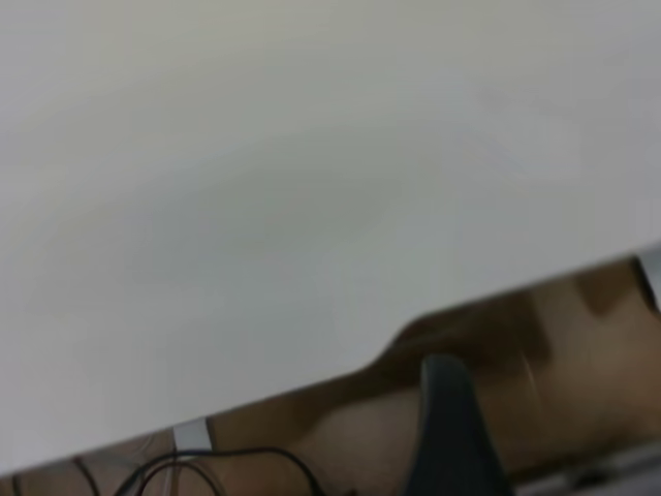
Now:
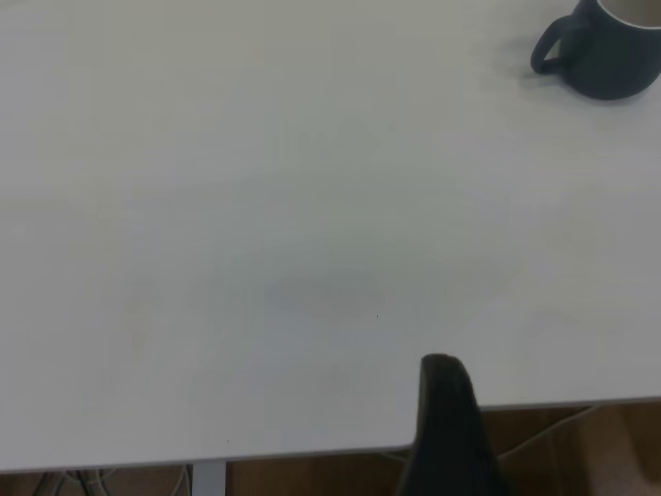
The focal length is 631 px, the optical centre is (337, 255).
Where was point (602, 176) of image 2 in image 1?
[508, 46]
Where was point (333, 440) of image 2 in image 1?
[286, 382]
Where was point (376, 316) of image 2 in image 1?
[304, 247]
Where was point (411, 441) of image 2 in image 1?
on the gripper
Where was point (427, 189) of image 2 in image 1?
[330, 98]
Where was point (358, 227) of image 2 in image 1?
[267, 155]
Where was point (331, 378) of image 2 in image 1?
[271, 321]
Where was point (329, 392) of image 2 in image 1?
[273, 334]
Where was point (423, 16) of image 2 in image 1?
out of view
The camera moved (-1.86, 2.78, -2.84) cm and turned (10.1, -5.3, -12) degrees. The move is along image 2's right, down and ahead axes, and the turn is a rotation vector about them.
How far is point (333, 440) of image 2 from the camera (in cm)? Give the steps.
Match in image 1: (286, 382)
Lens distortion: small
Corrected for the turn = (286, 382) rotated by (-10.1, 5.3, 12) degrees = (305, 493)
Parallax in y = 493 - 440 = 53 px
Pixels from centre = 493 - 255 = 238 px
Depth = (focal length · move down - pixels from centre · move ahead) / parallax = (631 · 2.78 - 238 · (-2.84)) / 53 = (1754.18 - (-675.92)) / 53 = 2430.1 / 53 = 45.9 cm
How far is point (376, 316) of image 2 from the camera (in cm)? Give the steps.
Match in image 1: (304, 247)
Lens distortion: small
Corrected for the turn = (304, 247) rotated by (-10.1, 5.3, 12) degrees = (353, 358)
Parallax in y = 358 - 316 = 42 px
Pixels from centre = 358 - 255 = 103 px
Depth = (focal length · move down - pixels from centre · move ahead) / parallax = (631 · 2.78 - 103 · (-2.84)) / 42 = (1754.18 - (-292.52)) / 42 = 2046.7 / 42 = 48.7 cm
